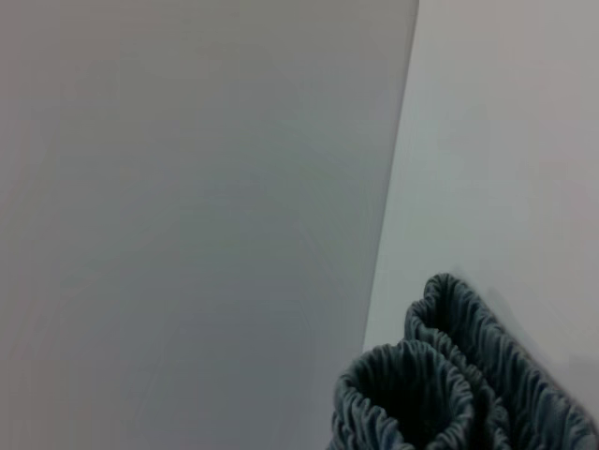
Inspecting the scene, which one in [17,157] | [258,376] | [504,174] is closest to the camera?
[504,174]

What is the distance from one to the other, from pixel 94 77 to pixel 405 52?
18.9 centimetres

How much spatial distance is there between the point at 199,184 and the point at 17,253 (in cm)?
11.9

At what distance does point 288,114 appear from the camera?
36.0cm

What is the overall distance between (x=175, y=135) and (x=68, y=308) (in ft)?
0.45

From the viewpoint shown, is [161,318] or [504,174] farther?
[161,318]

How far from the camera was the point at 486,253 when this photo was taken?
0.851 feet

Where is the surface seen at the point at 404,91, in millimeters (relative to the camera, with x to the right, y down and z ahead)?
(64, -88, 369)

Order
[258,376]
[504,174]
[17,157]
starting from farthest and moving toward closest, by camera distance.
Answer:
[258,376] → [17,157] → [504,174]

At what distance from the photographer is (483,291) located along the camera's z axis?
26.0cm

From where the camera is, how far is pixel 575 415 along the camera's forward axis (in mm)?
188

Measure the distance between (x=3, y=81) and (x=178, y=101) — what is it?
0.09 metres

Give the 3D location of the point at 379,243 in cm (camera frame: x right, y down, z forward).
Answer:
(5.3, 1.2, 40.9)

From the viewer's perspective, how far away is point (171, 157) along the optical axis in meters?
0.35

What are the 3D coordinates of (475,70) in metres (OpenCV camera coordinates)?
(0.082, -0.075, 0.276)

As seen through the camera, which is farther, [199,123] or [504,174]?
[199,123]

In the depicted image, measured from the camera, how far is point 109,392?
40.8 centimetres

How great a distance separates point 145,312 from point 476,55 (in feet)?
0.87

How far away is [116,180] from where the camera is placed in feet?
1.15

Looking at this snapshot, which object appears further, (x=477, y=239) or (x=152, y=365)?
(x=152, y=365)

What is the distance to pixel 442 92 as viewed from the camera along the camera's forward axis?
0.31 metres

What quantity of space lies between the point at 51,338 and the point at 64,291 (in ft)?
0.12

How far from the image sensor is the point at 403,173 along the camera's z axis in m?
0.37
